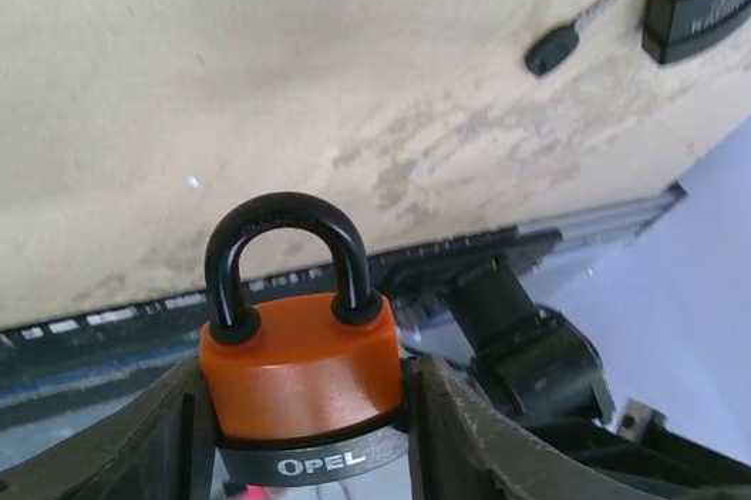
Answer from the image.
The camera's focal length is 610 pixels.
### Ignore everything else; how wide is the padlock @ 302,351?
It measures about 1.6 inches.

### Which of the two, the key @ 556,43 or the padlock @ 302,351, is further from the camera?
The key.

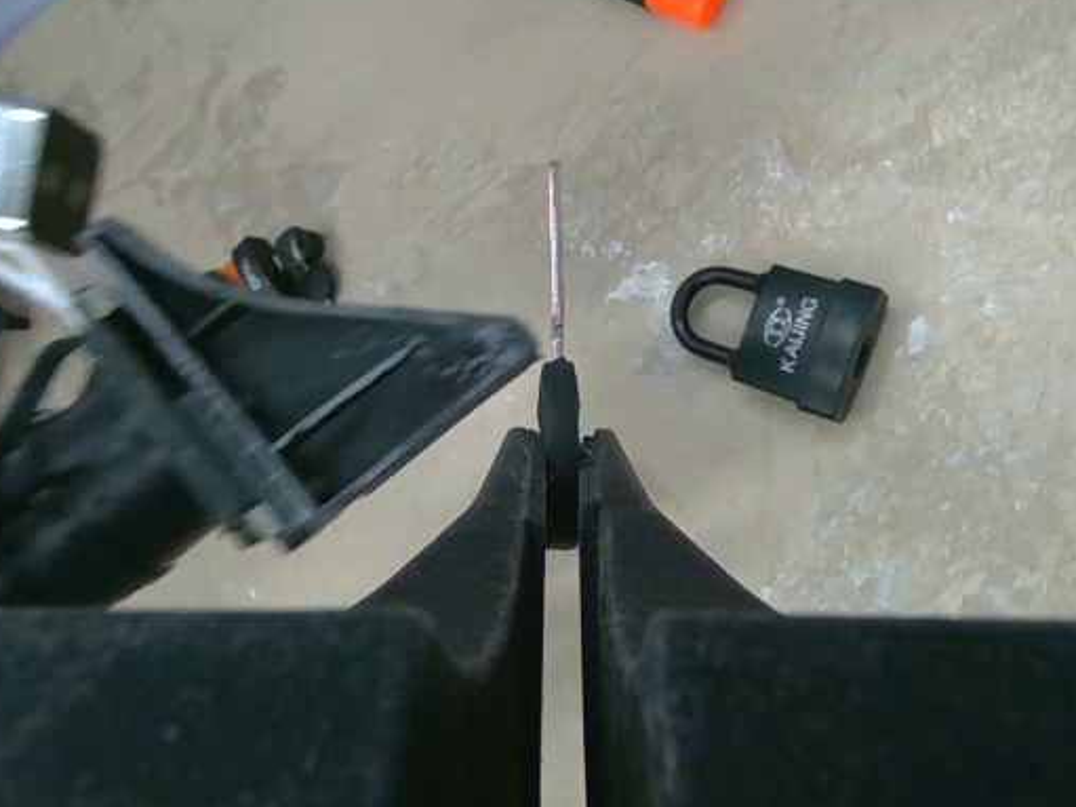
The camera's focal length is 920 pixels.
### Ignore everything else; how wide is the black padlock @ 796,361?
It measures about 2.0 inches.

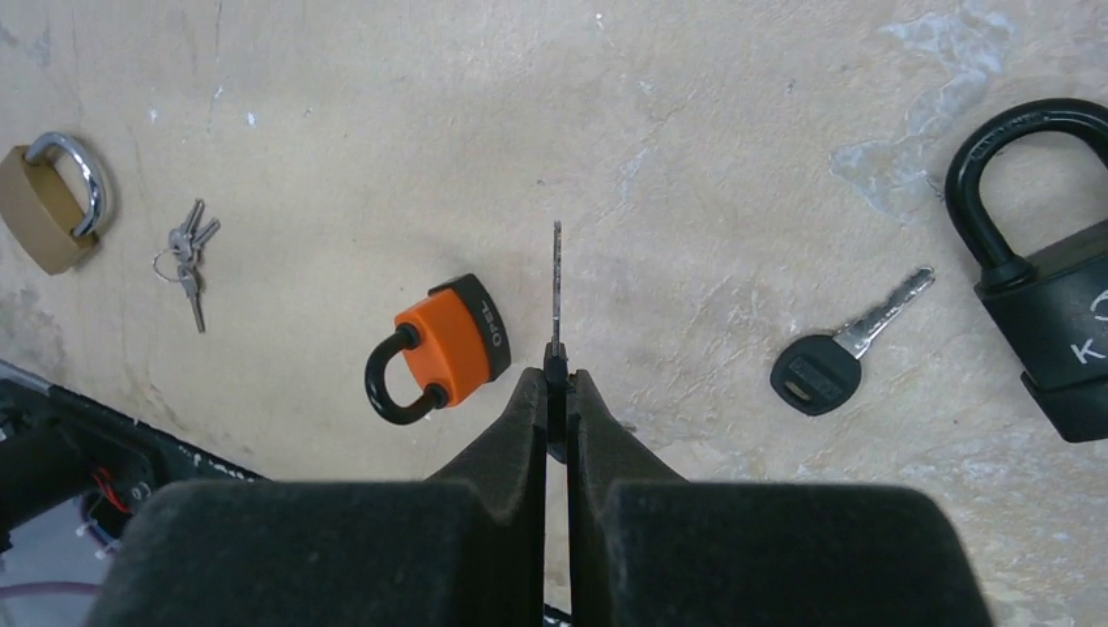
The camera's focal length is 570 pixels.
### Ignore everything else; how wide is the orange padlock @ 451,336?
It measures about 1.6 inches.

